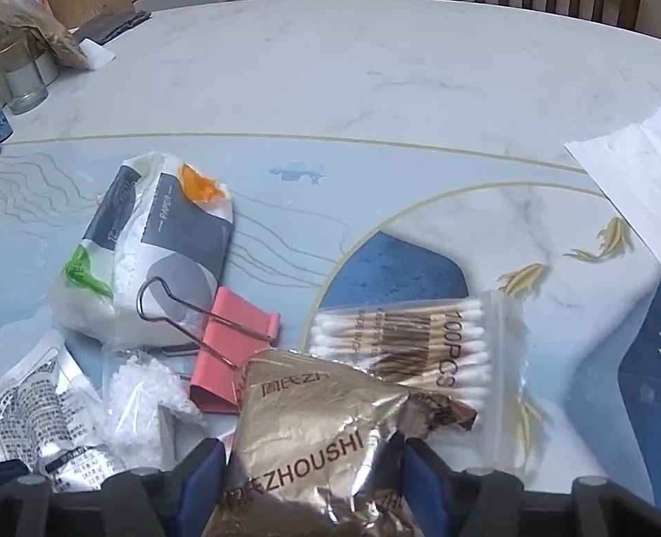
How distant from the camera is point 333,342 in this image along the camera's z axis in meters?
0.206

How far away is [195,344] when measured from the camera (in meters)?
0.229

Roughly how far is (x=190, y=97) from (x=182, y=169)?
0.189m

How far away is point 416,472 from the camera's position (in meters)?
0.110

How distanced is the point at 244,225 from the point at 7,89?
0.397 metres

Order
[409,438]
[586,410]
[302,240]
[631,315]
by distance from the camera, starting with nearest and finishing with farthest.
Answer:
1. [409,438]
2. [586,410]
3. [631,315]
4. [302,240]

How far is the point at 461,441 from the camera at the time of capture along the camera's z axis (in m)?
0.193

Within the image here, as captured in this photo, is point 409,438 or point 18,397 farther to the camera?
point 18,397

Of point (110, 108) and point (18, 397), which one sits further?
point (110, 108)

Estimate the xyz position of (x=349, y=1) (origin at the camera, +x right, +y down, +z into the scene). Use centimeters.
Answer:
(2.3, -31.2, 54.7)

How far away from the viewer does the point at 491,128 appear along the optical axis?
0.338 m

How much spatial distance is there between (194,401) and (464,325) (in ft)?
0.375

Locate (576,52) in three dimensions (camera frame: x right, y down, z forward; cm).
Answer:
(23.0, -20.9, 42.1)

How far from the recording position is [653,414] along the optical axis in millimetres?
189

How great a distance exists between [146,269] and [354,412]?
133 millimetres

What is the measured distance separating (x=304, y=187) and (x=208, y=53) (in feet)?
0.877

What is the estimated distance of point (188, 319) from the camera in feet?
0.739

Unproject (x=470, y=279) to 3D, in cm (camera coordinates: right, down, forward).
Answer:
(6.9, 0.5, 25.1)

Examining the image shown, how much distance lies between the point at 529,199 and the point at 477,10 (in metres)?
0.328

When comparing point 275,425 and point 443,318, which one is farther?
point 443,318

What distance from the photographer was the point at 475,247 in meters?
0.265

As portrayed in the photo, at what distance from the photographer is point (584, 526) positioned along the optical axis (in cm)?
6.7

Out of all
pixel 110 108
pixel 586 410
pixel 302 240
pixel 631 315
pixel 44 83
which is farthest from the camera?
pixel 44 83
